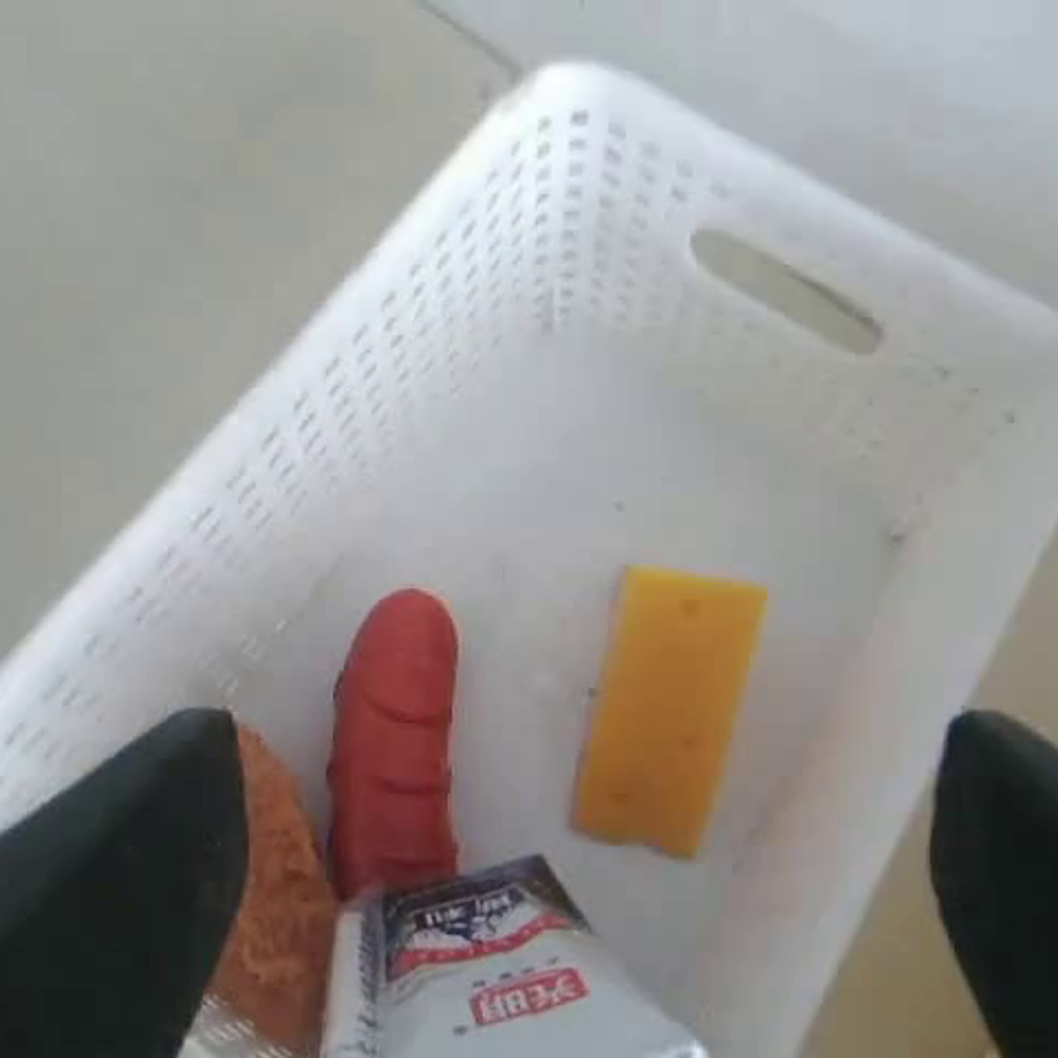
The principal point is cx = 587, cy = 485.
[request] Relative to the camera, where is the yellow cheese slice? Axes are x right, y down, z forward; units are mm.
[reply] (19, 51, 251)
[request] Could you estimate the x, y, z coordinates of the red sausage relative to the camera? I'd like them in mm, and the axes are x right, y down, z forward.
[reply] (-43, 58, 246)
